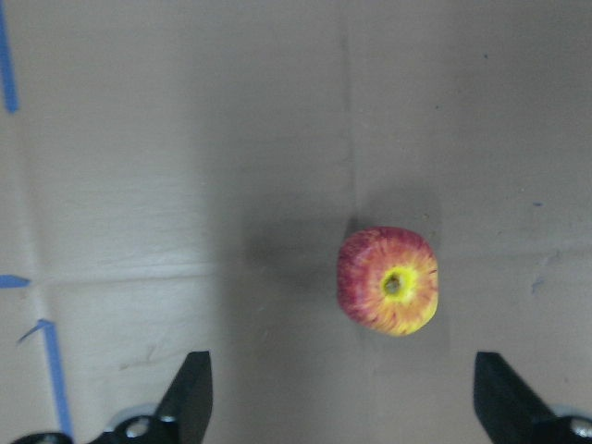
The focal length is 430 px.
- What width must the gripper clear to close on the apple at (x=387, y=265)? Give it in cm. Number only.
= 5.7
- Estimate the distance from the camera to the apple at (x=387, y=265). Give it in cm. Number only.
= 24.3
